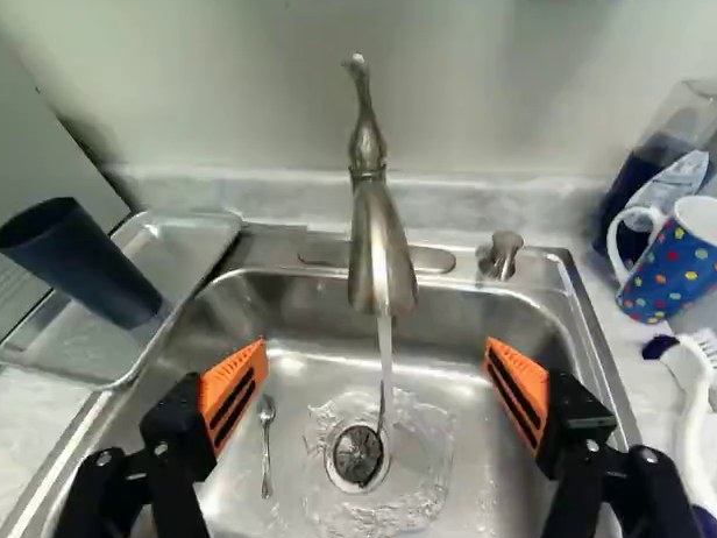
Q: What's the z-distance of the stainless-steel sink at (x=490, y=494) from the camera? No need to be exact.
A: The estimated depth of the stainless-steel sink at (x=490, y=494) from the camera is 0.39 m.
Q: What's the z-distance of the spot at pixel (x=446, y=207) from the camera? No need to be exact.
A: The estimated depth of the spot at pixel (x=446, y=207) from the camera is 0.46 m.
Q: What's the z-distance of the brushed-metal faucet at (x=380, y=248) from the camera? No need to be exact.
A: The estimated depth of the brushed-metal faucet at (x=380, y=248) from the camera is 0.19 m.
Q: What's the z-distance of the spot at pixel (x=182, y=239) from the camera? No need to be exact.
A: The estimated depth of the spot at pixel (x=182, y=239) from the camera is 0.54 m.
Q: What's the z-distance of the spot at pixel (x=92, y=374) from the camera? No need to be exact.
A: The estimated depth of the spot at pixel (x=92, y=374) from the camera is 0.37 m.
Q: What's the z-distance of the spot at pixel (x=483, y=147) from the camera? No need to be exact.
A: The estimated depth of the spot at pixel (x=483, y=147) from the camera is 0.41 m.
